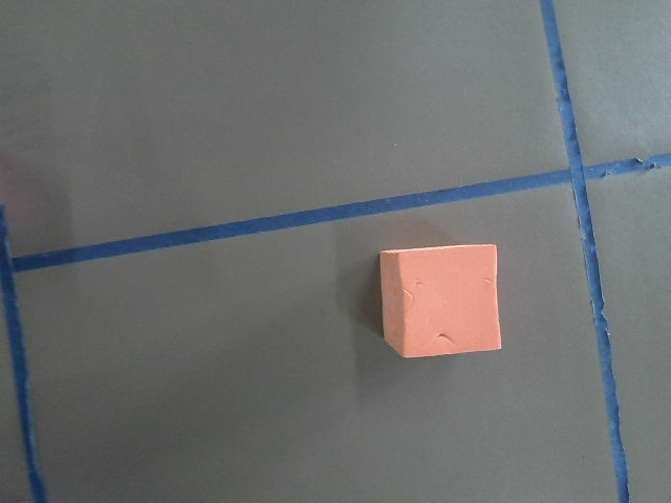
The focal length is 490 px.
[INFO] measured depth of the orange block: 11 inches
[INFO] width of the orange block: 3 inches
